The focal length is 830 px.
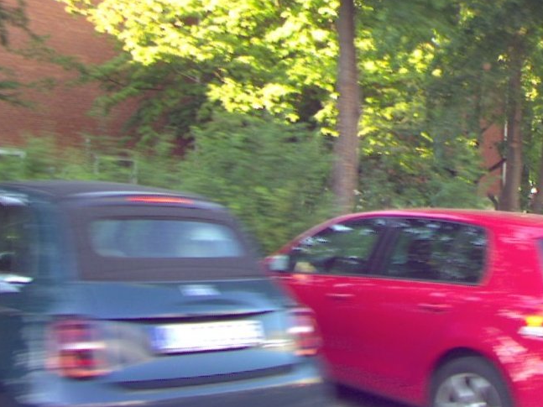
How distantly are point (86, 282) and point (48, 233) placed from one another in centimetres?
31

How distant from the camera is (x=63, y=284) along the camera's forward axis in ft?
11.8

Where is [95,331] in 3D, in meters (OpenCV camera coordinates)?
(-0.73, 0.51, 3.47)

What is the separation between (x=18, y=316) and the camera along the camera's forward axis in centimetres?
361

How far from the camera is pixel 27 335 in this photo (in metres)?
3.51

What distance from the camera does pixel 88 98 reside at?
26.1 metres

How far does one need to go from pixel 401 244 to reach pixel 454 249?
45 cm

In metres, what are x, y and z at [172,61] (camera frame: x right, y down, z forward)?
(-2.69, -3.72, 23.06)

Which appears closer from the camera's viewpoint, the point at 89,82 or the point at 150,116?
the point at 150,116

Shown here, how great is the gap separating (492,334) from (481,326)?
0.30 feet

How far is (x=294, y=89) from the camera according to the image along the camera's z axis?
73.2 feet

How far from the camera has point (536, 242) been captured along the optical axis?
496cm

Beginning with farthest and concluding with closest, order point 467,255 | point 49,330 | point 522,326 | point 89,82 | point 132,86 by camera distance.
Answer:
point 89,82, point 132,86, point 467,255, point 522,326, point 49,330

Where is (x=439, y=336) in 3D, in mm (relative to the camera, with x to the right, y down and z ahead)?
(1056, 808, 5189)

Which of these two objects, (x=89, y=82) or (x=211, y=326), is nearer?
(x=211, y=326)

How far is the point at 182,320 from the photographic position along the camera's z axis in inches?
143

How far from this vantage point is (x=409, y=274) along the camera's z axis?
5.50 meters

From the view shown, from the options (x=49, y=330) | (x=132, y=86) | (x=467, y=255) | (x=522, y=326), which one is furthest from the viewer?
(x=132, y=86)

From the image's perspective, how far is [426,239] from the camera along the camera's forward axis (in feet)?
18.2

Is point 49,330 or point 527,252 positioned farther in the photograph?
point 527,252

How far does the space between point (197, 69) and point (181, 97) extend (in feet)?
13.9

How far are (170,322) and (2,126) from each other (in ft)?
72.8

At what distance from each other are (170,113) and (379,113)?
27.5ft
